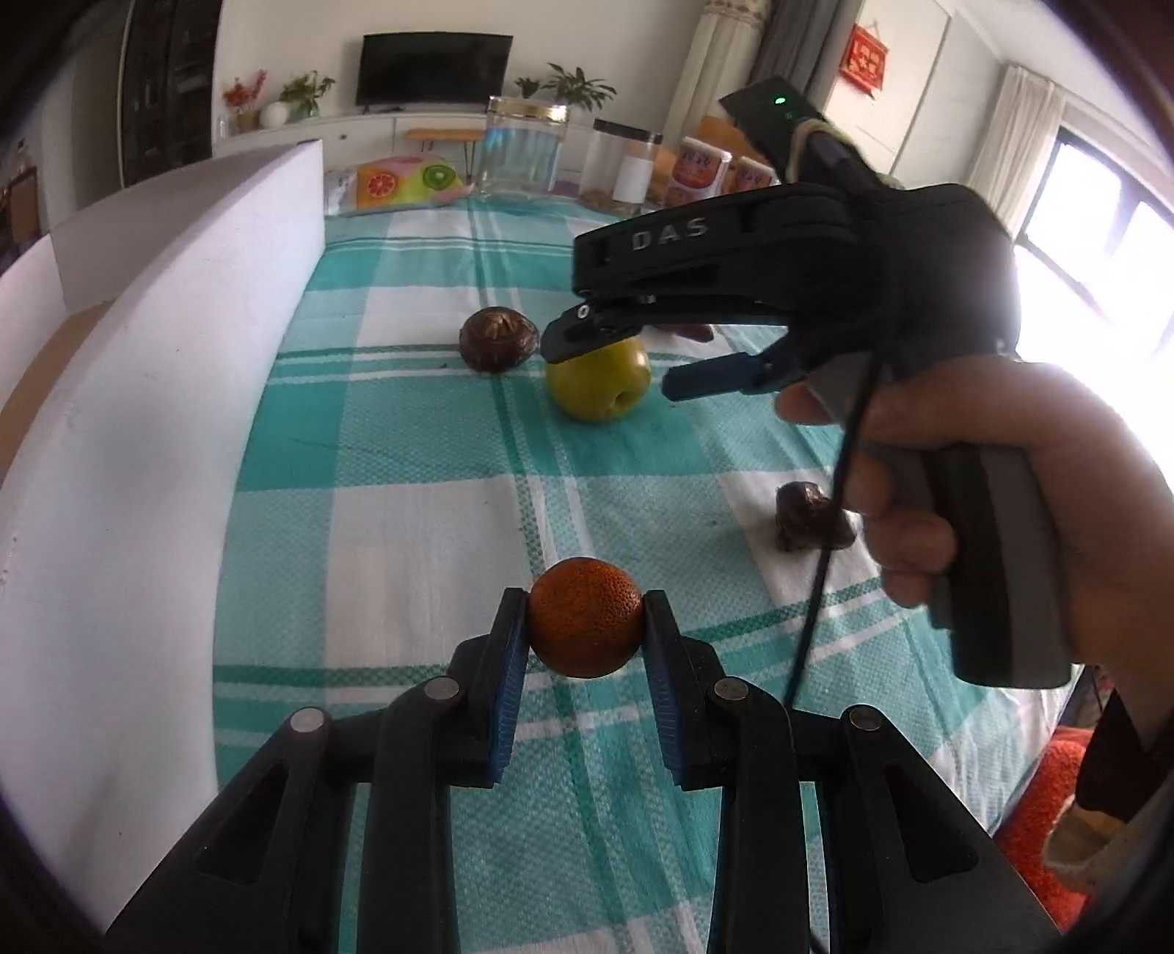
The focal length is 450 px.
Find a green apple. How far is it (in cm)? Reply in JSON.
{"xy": [601, 385], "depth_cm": 19.9}
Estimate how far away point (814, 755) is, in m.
0.062
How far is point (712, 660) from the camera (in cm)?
8.8
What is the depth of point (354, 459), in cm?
17.7
